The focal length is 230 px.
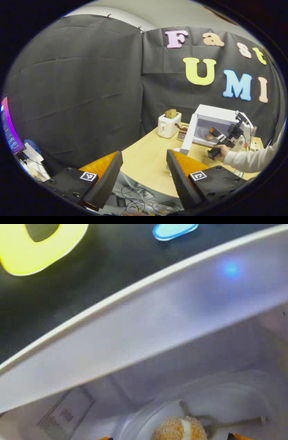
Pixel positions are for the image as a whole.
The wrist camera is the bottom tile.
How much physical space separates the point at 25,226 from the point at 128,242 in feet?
0.980

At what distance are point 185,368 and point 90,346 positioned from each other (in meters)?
0.292

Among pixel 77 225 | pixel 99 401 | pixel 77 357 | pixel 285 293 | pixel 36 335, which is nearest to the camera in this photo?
pixel 285 293

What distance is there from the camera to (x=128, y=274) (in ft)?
1.729

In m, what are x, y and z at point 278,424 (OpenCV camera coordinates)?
(0.148, 0.116, 0.192)

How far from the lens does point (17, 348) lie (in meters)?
0.583

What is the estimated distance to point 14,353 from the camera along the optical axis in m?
0.581

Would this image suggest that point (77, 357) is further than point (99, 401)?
No

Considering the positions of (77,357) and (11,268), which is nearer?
(77,357)

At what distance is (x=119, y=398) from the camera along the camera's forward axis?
0.379 m

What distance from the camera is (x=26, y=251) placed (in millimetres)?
482

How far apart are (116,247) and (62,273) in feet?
0.533

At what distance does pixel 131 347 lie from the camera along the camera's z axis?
0.094 metres

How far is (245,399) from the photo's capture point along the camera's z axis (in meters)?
0.261

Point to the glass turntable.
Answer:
(235, 406)

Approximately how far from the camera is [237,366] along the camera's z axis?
332mm

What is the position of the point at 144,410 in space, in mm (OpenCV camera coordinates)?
(-1, 146, 342)

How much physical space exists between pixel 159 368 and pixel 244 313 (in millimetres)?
311
